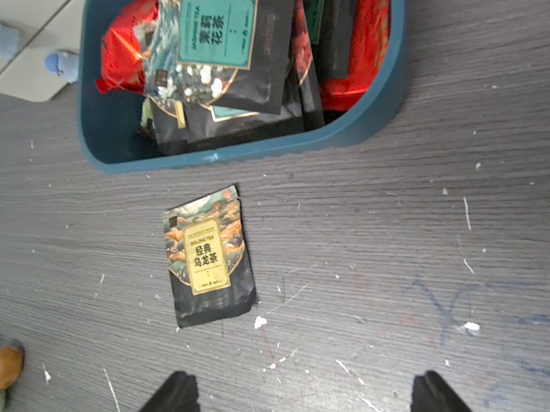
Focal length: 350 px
**Relative to the gripper, is the tea bags at pixel (213, 27) on the left? Answer yes or no.**
yes

**Along the tool's pointing axis, how far past the tip is the tea bags at pixel (213, 27)? Tell me briefly.**
I'd say 6.1 inches.

**How big a vertical shift, in the tool frame, aims the gripper at the tea bags at pixel (213, 27)? Tell me briefly.**
Go 2.9 inches up.

